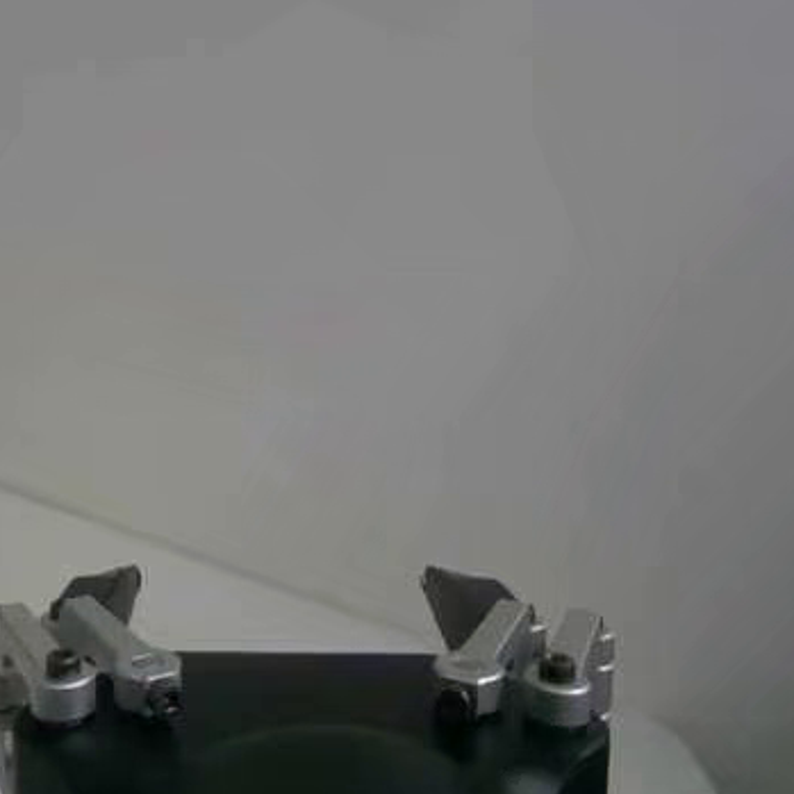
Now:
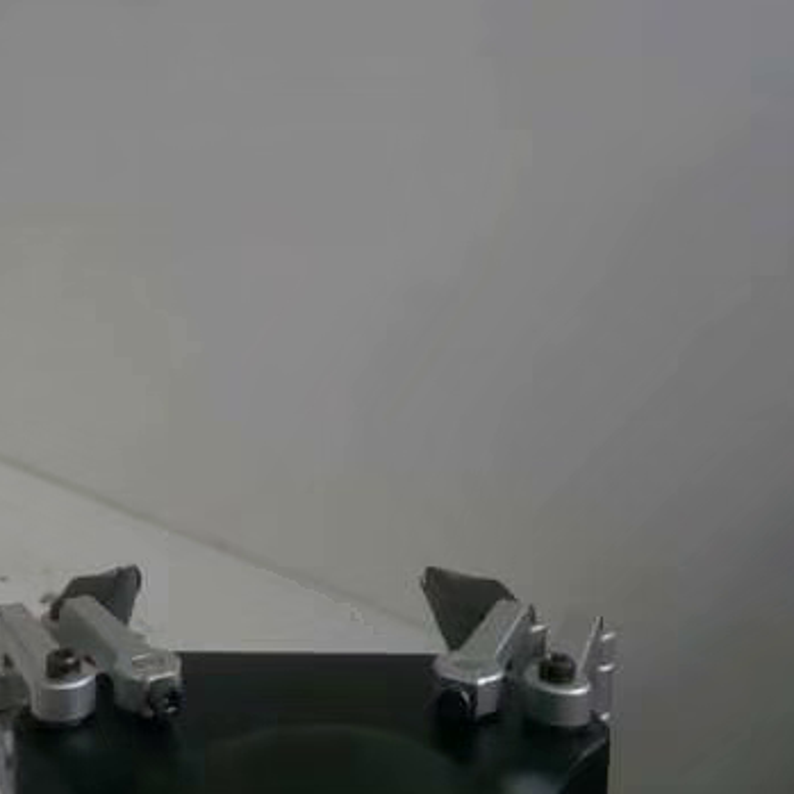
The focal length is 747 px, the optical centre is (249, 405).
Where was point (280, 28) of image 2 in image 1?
[370, 94]
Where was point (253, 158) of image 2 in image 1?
[348, 220]
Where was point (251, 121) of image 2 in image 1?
[345, 185]
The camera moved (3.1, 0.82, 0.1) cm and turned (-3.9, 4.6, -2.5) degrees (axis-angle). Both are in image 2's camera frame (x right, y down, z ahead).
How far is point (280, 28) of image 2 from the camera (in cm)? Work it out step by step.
Match in image 1: (370, 94)
Lens distortion: small
Corrected for the turn = (370, 94) rotated by (3.9, -4.6, 2.5) degrees = (327, 41)
Shift in x = 327 - 280 = 47 px
Pixels from centre = 327 - 249 = 78 px
Depth = (focal length · move right - pixels from centre · move ahead) / shift = (747 · 3.1 - 78 · 0.1) / 47 = (2315.7 - 7.8) / 47 = 2307.9 / 47 = 49.1 cm
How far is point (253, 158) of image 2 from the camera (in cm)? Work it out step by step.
Match in image 1: (348, 220)
Lens distortion: small
Corrected for the turn = (348, 220) rotated by (3.9, -4.6, 2.5) degrees = (298, 170)
Shift in x = 298 - 253 = 45 px
Pixels from centre = 298 - 249 = 49 px
Depth = (focal length · move right - pixels from centre · move ahead) / shift = (747 · 3.1 - 49 · 0.1) / 45 = (2315.7 - 4.9) / 45 = 2310.8 / 45 = 51.4 cm
